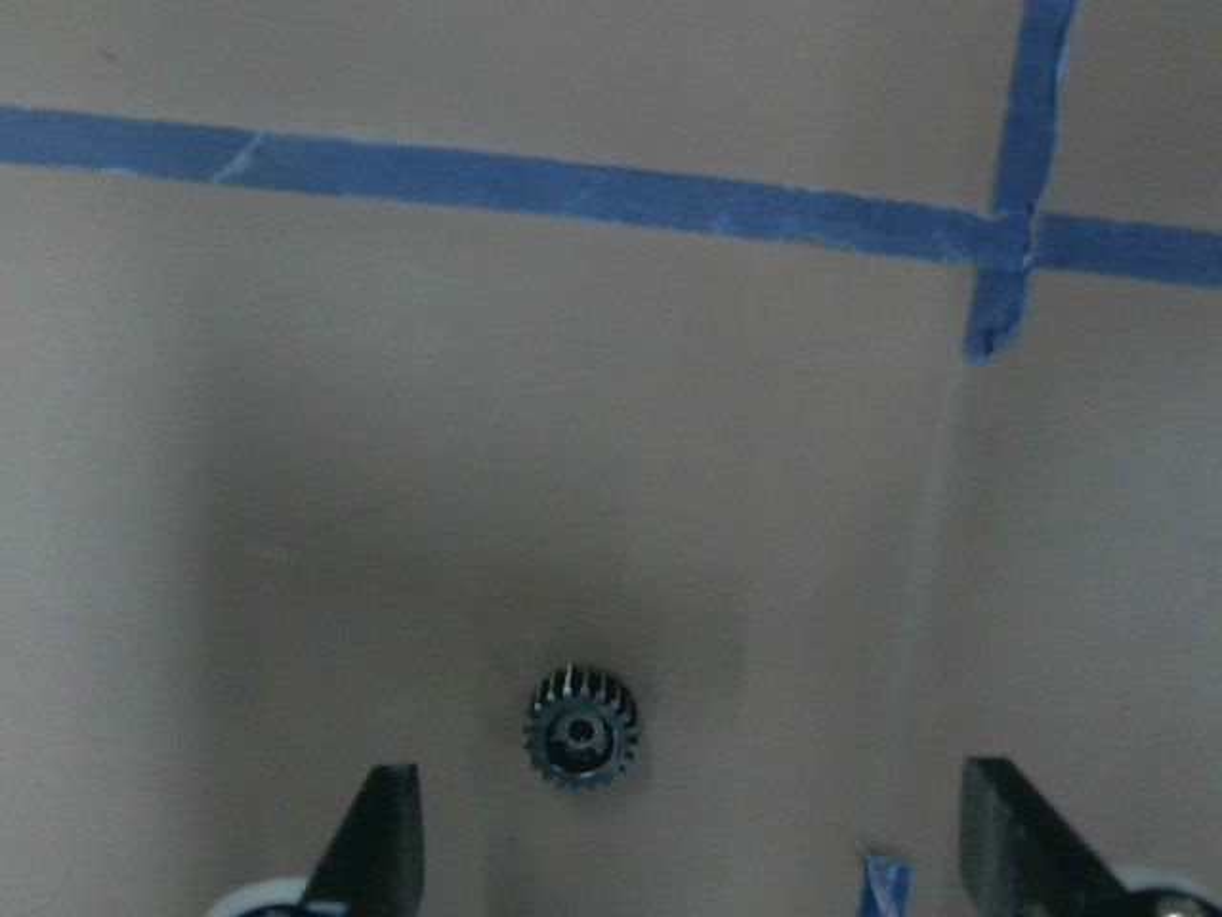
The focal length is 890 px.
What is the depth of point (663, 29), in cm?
15.5
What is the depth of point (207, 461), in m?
0.17
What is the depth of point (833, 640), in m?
0.17
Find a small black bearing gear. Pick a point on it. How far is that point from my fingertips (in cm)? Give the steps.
Where the fingertips would meet: pixel (684, 779), depth: about 16.0 cm
Small black bearing gear: pixel (583, 730), depth: about 17.4 cm
Ahead = object depth - fingertip depth = 17.4 - 16.0 = 1.4 cm
Right of the fingertips: about -1.9 cm
Down from the fingertips: about -0.5 cm
Total distance = sqrt(ahead^2 + right^2 + down^2) = sqrt(1.4^2 + (-1.9)^2 + (-0.5)^2) = 2.4 cm
